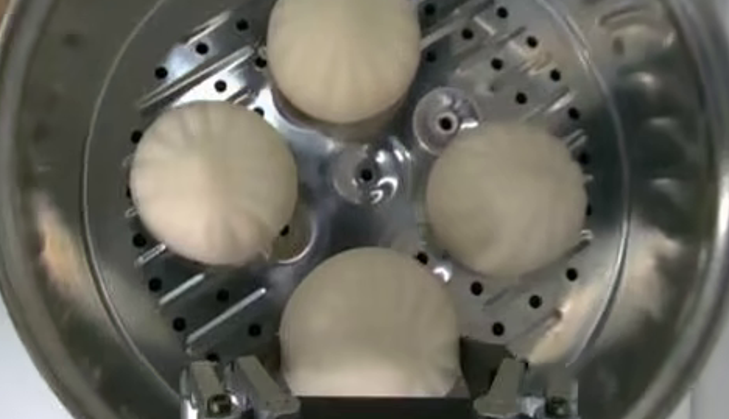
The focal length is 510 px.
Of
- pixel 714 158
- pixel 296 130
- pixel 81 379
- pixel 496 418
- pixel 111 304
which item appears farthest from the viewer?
pixel 296 130

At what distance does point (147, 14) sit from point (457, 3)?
0.17m

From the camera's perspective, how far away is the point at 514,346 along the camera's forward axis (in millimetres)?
258

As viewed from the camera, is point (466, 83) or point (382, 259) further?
point (466, 83)

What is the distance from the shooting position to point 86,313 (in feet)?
0.72

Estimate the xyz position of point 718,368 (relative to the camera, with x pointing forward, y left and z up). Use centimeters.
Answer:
(39.2, -27.1, -12.2)

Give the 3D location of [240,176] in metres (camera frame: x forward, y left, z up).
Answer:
(0.218, 0.053, 0.014)

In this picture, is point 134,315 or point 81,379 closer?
point 81,379

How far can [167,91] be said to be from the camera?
26.3cm

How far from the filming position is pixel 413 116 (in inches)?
10.81

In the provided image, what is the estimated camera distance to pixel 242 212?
21.8 cm

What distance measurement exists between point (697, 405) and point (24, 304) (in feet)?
1.52

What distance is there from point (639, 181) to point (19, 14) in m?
0.29

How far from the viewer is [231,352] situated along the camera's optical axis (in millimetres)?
245

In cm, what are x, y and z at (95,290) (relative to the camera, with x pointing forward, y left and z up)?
(23.5, 12.7, -3.8)

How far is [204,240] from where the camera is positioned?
0.713 feet

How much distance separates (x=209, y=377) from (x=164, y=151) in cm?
10.3

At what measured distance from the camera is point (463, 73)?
0.921ft

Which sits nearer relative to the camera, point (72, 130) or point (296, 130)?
point (72, 130)

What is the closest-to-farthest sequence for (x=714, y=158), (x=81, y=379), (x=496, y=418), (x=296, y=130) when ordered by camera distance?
(x=496, y=418), (x=81, y=379), (x=714, y=158), (x=296, y=130)

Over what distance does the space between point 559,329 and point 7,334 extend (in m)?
0.39

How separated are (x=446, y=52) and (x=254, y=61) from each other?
103mm

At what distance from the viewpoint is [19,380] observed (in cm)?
36.5
